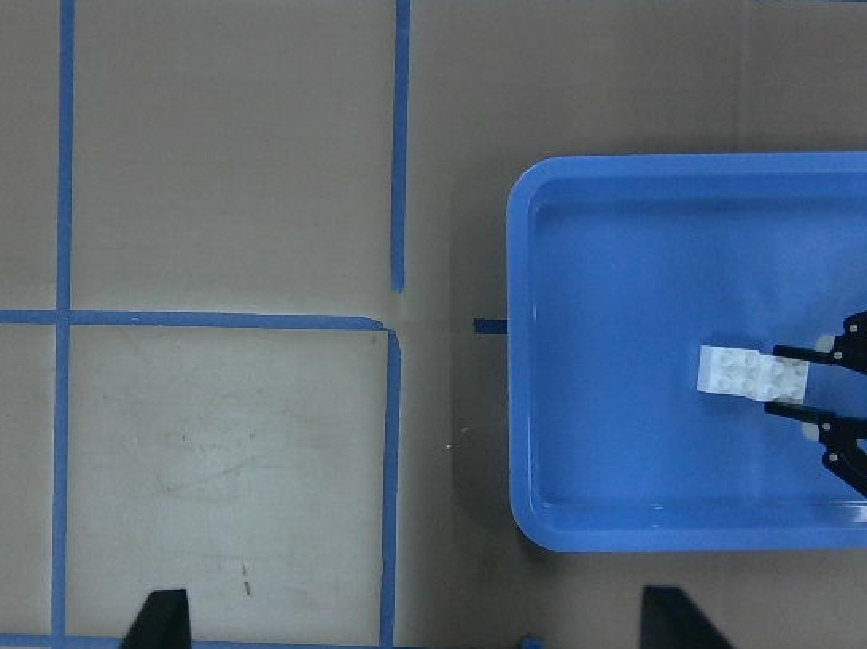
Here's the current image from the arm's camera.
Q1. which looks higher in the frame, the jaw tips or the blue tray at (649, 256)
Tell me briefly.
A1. In the frame, the blue tray at (649, 256) appears higher than the jaw tips.

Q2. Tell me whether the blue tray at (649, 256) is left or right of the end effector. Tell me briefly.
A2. Right, judging by the image.

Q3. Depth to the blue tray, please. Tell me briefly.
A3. Estimated at 52.5 cm.

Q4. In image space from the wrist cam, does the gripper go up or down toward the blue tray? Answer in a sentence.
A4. It's up.

